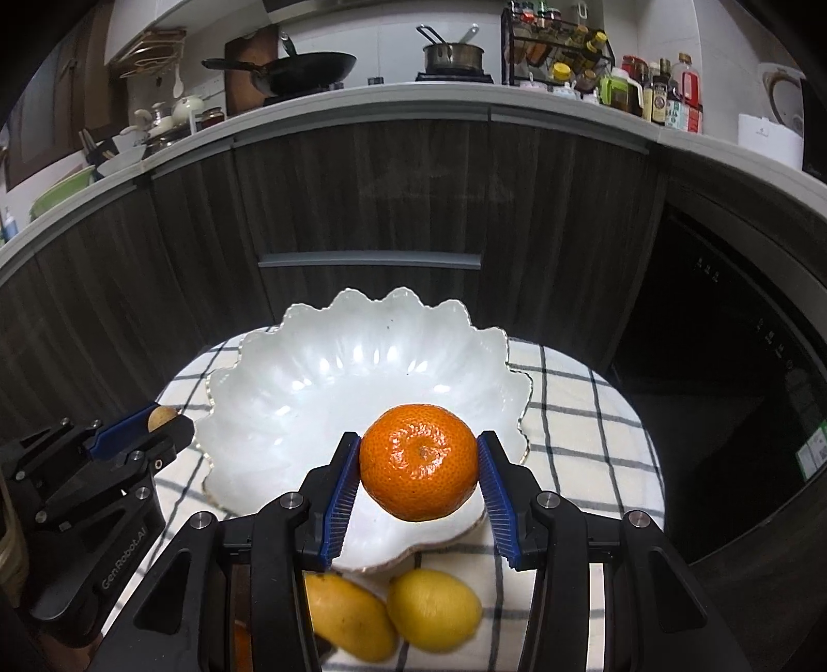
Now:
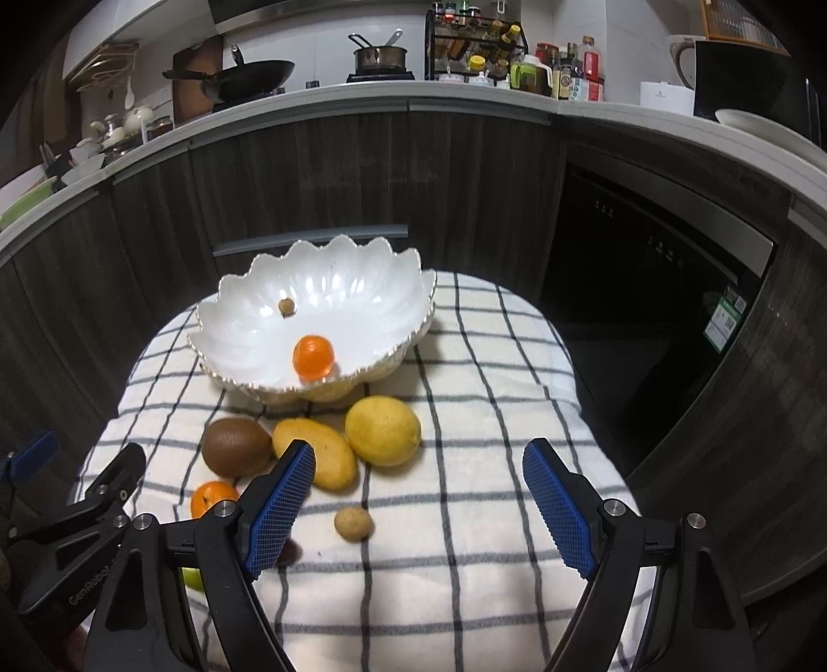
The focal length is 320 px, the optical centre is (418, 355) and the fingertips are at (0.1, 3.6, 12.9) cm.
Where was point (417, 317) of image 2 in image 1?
[501, 426]
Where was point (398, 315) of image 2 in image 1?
[472, 418]
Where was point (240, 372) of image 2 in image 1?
[260, 476]
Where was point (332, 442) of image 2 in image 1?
[369, 618]
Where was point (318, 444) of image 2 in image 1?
[352, 619]
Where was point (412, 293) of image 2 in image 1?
[492, 393]
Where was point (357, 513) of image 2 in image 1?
out of view
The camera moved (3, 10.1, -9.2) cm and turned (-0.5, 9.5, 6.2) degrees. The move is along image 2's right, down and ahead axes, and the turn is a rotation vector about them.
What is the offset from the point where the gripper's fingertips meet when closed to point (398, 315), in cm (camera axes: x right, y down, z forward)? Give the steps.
Match in image 1: (472, 418)
Lens distortion: small
With the camera's turn undone = (472, 418) rotated by (0.5, -9.5, -6.2) degrees = (425, 411)
Parallax in y = 411 − 315 = 96 px
Pixels from centre = 411 − 355 = 56 px
Depth = (focal length × move down − pixels from centre × move ahead) / parallax = (320 × 10.1 − 56 × (-9.2)) / 96 = (3232 − (-515.2)) / 96 = 3747.2 / 96 = 39.0 cm
Right of the camera = (x − centre x) × depth / focal length = (398 − 418) × 39.0 / 320 = -2.4 cm
Down from the camera = (y − centre y) × depth / focal length = (315 − 355) × 39.0 / 320 = -4.9 cm
From the fingertips = (right, down, depth) − fingertips = (-2.4, -4.9, 39.0) − (0.1, 3.6, 12.9) = (-2.5, -8.5, 26.1) cm
Would closing now pinch that exact spot? no
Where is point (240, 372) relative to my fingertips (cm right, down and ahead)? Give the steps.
Match in image 1: (260, 476)
Lens distortion: too large to triangulate
Depth by eye ≈ 30.8 cm
Right of the camera ≈ -19.3 cm
Down from the camera ≈ 1.9 cm
From the fingertips = (right, down, depth) − fingertips = (-19.3, 1.9, 30.8) − (0.1, 3.6, 12.9) = (-19.4, -1.7, 17.9) cm
Would closing now pinch that exact spot? no
